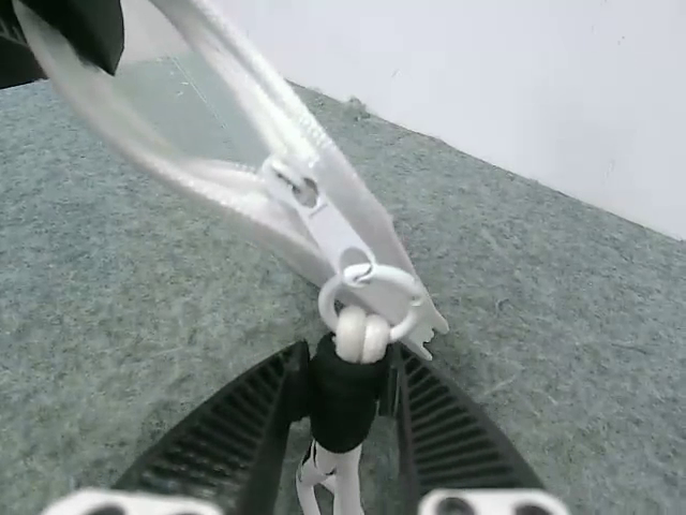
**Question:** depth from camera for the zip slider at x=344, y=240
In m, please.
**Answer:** About 0.117 m.

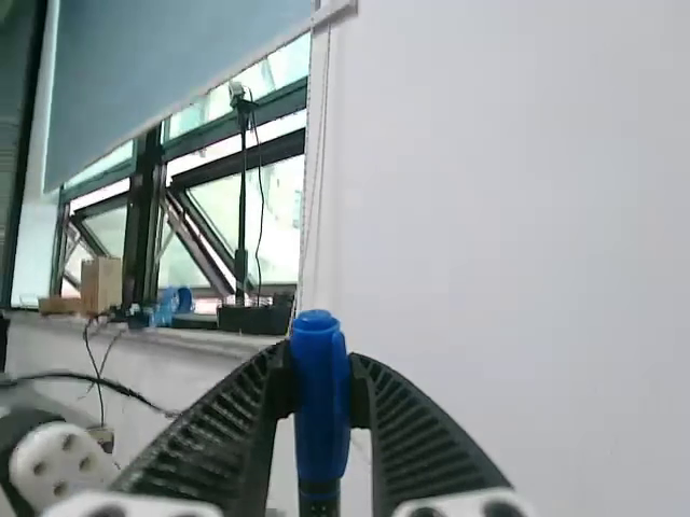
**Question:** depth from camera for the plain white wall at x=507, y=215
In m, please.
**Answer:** About 0.543 m.

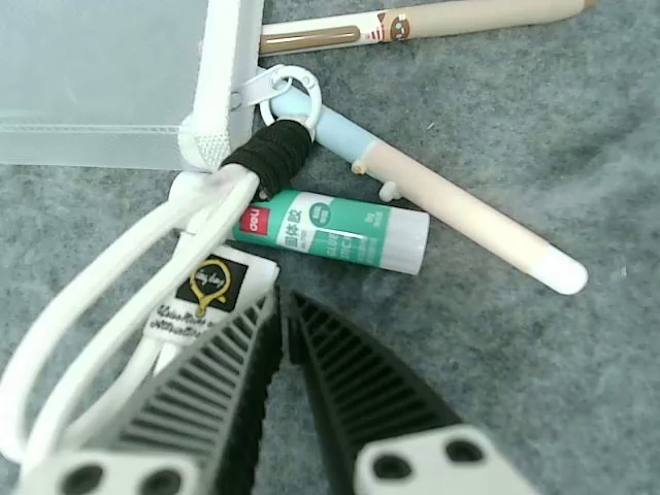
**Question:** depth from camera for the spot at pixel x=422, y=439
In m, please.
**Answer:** About 0.078 m.

